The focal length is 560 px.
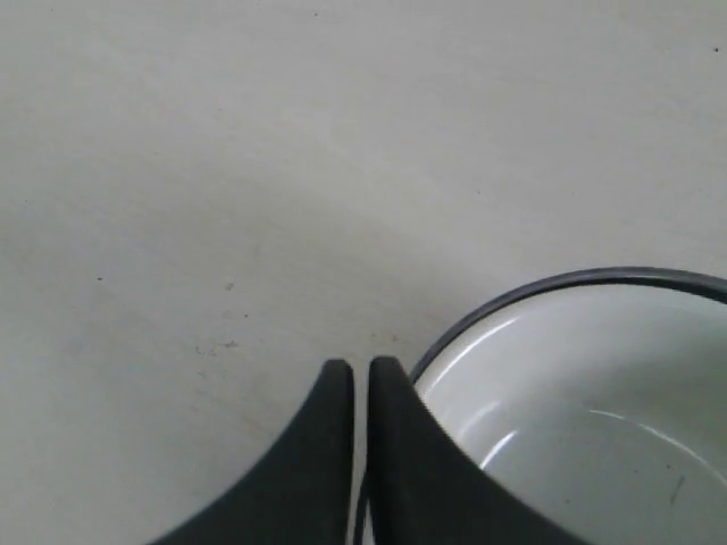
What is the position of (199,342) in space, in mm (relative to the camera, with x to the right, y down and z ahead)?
(-69, 40, 239)

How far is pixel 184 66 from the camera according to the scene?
32.6cm

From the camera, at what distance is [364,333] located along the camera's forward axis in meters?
0.23

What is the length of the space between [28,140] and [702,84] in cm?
35.0

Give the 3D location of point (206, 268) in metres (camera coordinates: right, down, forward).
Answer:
(-0.071, 0.009, 0.257)

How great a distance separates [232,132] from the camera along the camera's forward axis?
0.974 ft

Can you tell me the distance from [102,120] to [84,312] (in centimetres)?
11.7

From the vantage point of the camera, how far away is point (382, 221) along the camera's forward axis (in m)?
0.26

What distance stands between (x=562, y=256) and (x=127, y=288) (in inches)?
7.62

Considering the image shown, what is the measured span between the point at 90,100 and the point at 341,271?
0.19 meters

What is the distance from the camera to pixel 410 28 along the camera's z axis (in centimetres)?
31.8

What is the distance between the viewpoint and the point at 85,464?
8.68 inches

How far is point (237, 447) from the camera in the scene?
21.6 centimetres

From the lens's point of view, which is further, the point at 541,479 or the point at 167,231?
the point at 167,231

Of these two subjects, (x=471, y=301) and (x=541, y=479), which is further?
(x=471, y=301)

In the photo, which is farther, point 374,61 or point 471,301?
point 374,61

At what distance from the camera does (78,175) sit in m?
0.29
